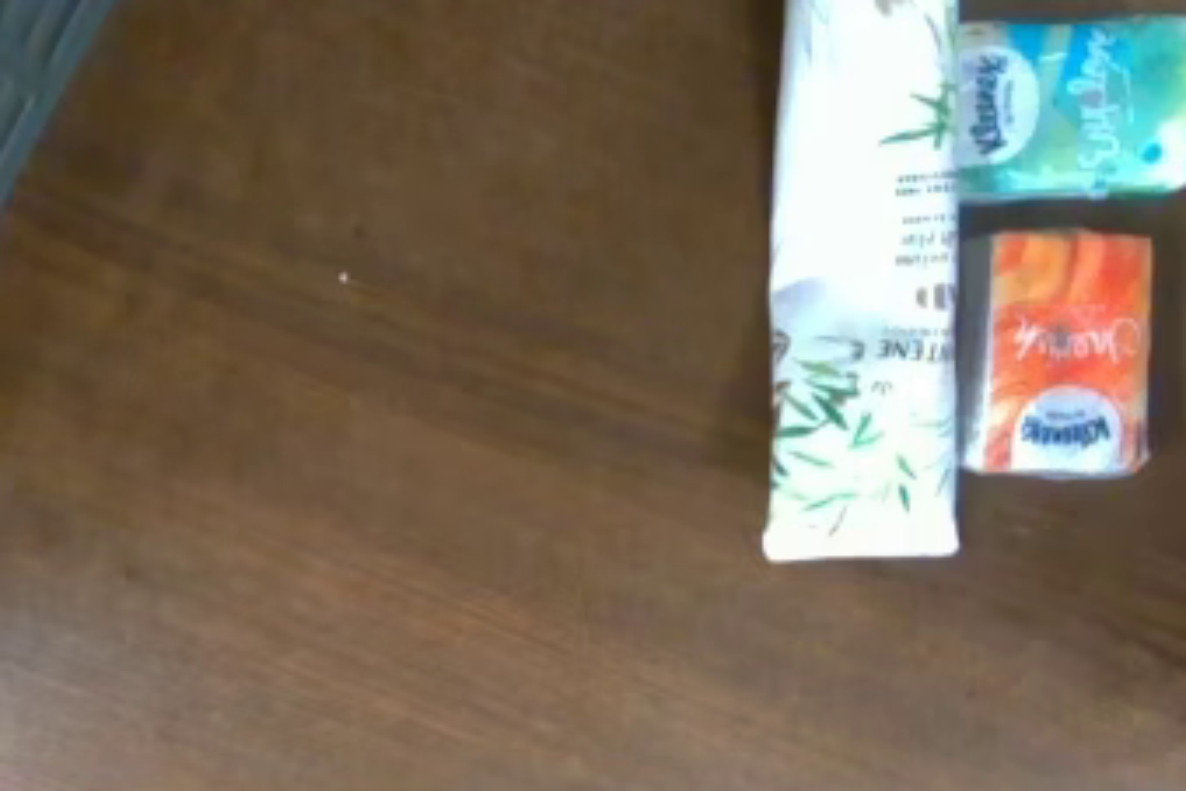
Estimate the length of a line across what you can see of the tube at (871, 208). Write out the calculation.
True size ≈ 5.2 cm
Edges: (774, 208), (956, 208)
Apparent size = 956 - 774 = 182 px
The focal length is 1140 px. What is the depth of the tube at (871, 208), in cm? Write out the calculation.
Depth = focal length · true size / apparent size = 1140 · 5.2 / 182 = 32.6 cm
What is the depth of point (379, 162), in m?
0.373
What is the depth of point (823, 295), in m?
0.343
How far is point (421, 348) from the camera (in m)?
0.376
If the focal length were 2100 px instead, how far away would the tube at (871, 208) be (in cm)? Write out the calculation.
Depth = focal length · true size / apparent size = 2100 · 5.2 / 182 = 60.0 cm
